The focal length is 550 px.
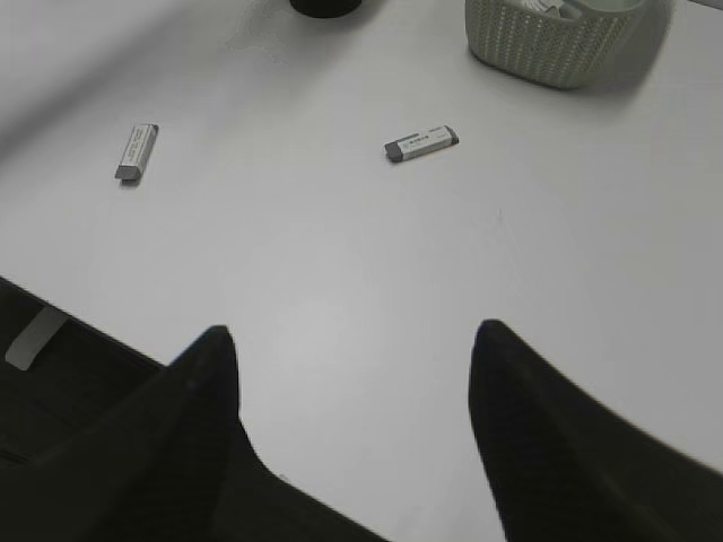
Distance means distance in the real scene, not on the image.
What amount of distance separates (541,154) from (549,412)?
1.319 feet

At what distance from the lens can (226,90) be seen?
1.619 ft

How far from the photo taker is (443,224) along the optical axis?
41.5 centimetres

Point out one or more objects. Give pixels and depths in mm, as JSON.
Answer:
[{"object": "basket", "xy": [554, 38], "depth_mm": 450}]

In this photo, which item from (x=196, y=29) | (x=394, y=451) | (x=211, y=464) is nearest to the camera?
(x=211, y=464)

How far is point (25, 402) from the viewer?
3.336ft

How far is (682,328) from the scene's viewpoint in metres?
0.370

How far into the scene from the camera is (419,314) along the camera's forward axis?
37.5 centimetres

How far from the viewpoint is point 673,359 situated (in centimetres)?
35.8

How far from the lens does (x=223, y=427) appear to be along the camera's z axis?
10.7 cm

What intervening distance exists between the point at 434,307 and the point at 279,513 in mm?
720

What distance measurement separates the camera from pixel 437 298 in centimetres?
38.1

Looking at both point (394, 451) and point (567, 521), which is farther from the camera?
point (394, 451)

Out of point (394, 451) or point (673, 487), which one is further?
point (394, 451)

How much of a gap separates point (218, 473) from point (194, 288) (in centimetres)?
29.6

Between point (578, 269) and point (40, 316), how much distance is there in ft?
3.452

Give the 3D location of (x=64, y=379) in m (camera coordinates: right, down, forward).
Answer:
(-0.556, 0.241, 1.040)

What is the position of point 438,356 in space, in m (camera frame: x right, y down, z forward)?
(0.049, 0.068, 0.358)
